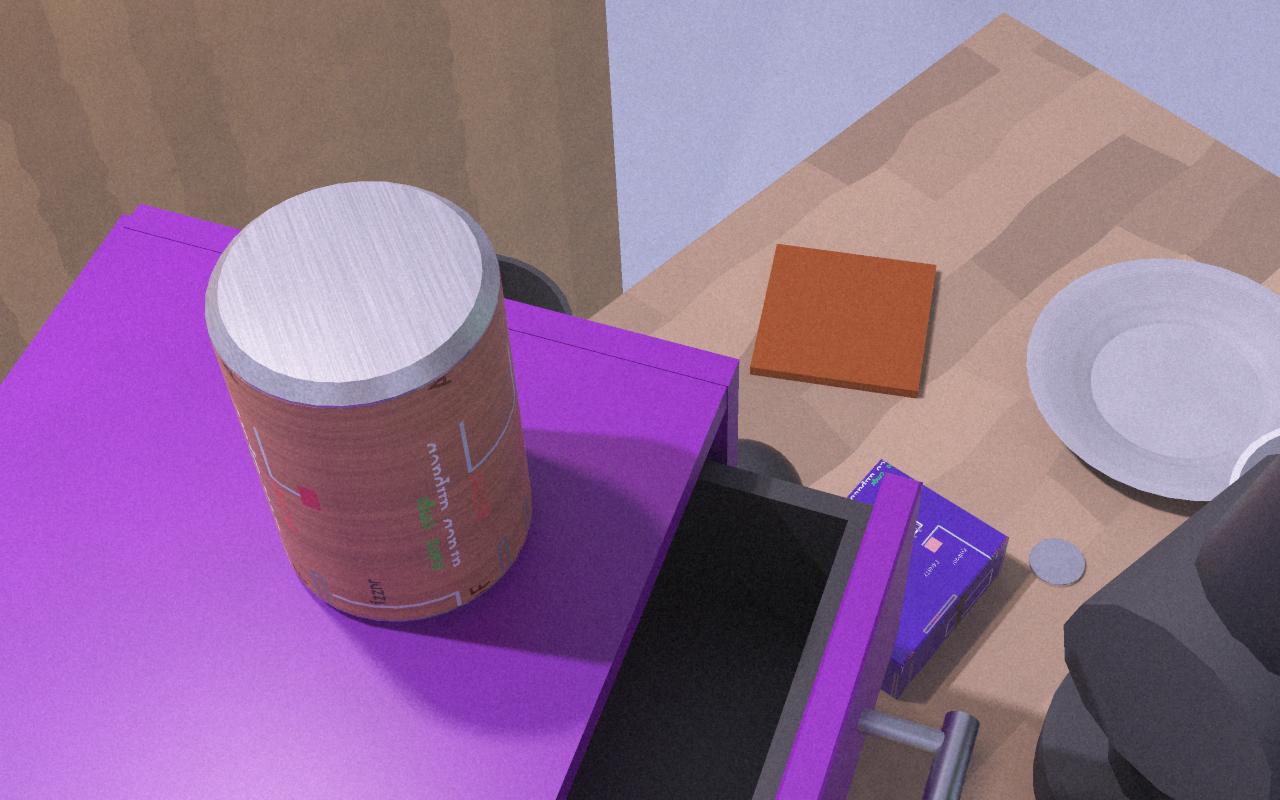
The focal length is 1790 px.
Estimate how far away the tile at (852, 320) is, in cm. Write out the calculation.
Real span ~ 7.9 cm
Opposite edges: (763, 308), (926, 331)
Span in pixels = sqrt((926 - 763)**2 + (331 - 308)**2) = 165 px
Distance from the camera = focal length * real span / span in pixels = 1790 * 7.9 / 165 = 85.7 cm
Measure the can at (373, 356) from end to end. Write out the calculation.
Real span ~ 12.6 cm
Opposite edges: (314, 189), (462, 605)
Span in pixels = sqrt((462 - 314)**2 + (605 - 189)**2) = 442 px
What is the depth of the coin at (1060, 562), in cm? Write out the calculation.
Real span ~ 2.4 cm
Opposite edges: (1029, 562), (1084, 562)
Span in pixels = 1084 - 1029 = 55 px
Distance from the camera = focal length * real span / span in pixels = 1790 * 2.4 / 55 = 78.1 cm
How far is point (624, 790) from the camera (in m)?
0.595
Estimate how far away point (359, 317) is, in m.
0.439
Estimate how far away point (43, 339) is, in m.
0.581
